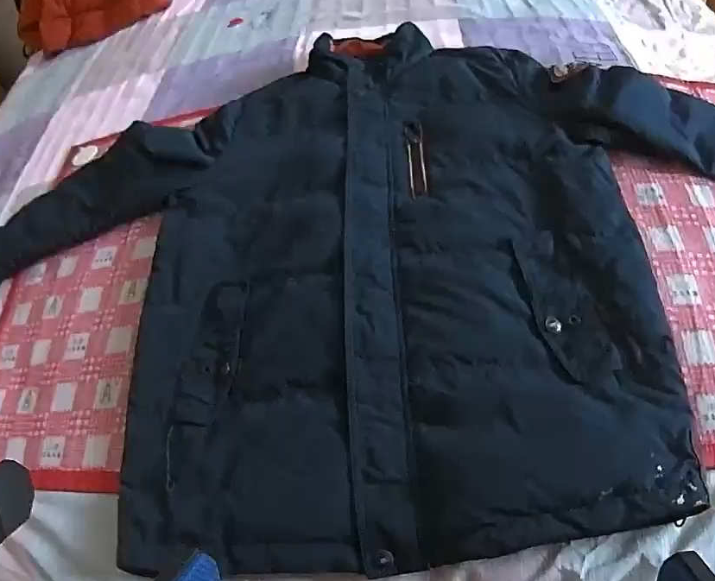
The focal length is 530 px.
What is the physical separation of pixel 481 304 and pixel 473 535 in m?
0.236

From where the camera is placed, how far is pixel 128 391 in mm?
613

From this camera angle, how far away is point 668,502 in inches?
14.38

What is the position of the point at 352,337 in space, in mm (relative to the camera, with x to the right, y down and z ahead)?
(-5, 48, 537)

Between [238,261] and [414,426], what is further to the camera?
[238,261]

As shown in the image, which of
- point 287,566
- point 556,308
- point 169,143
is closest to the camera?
point 287,566

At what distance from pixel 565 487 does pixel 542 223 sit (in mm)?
315

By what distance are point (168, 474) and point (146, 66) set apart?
104.4 centimetres

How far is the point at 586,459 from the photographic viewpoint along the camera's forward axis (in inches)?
16.24

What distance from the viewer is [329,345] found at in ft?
1.797

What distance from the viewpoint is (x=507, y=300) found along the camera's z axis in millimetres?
534

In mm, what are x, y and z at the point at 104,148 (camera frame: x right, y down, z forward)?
(-530, -314, 992)

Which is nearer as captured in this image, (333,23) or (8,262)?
(8,262)

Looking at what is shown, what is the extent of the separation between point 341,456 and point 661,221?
483mm

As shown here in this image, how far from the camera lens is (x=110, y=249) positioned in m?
0.762

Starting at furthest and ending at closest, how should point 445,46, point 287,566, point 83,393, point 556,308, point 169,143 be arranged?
1. point 445,46
2. point 169,143
3. point 83,393
4. point 556,308
5. point 287,566

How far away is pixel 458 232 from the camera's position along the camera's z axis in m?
0.597

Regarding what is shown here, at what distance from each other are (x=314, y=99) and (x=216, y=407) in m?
0.509

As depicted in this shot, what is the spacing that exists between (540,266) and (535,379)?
0.140 meters

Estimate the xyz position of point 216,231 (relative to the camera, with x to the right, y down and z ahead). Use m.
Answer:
(-0.188, -0.082, 0.689)

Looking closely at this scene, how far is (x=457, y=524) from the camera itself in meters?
0.410

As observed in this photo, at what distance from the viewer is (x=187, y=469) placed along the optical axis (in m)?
0.504

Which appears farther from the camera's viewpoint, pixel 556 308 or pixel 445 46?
pixel 445 46
